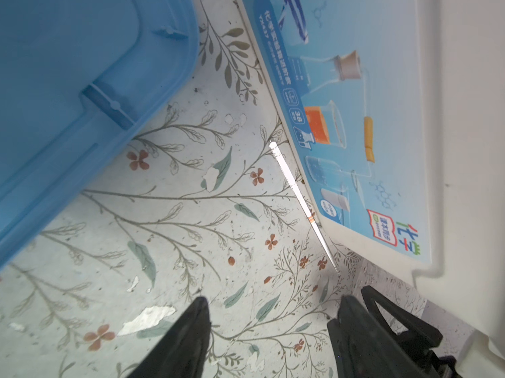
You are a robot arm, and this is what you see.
How far are you from the white box at 496,156? Measure from the fingertips. Measure in mm.
Answer:
99
For alignment with the thin white rod at 295,187, would you move the gripper left or right?
Answer:
right
What's the approach distance from the fingertips to the thin white rod at 295,187? Measure in mm.
Answer:
132
